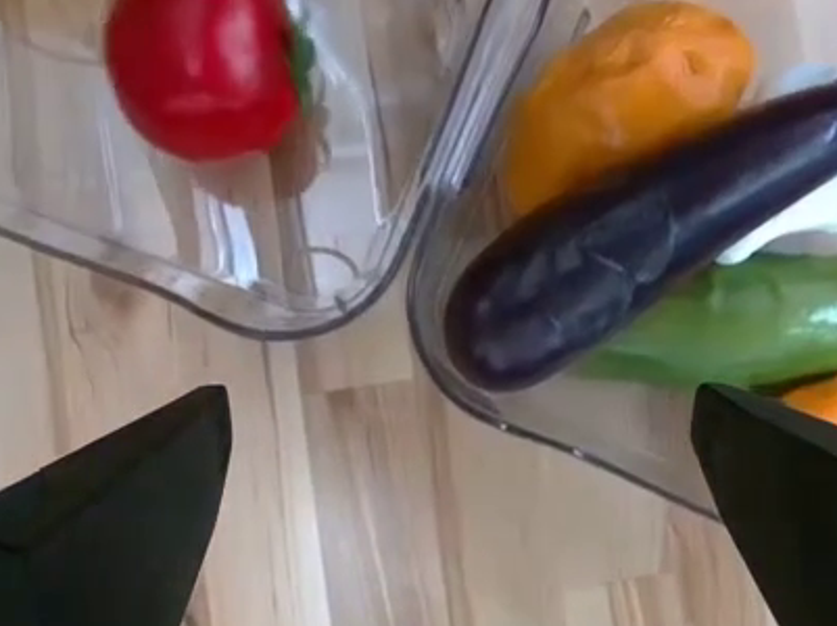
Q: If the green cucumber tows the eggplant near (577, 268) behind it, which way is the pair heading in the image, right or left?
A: right
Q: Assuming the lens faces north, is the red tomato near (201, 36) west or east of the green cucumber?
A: west
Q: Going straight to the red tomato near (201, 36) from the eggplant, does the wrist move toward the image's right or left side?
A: left
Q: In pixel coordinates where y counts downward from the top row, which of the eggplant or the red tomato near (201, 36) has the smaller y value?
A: the red tomato
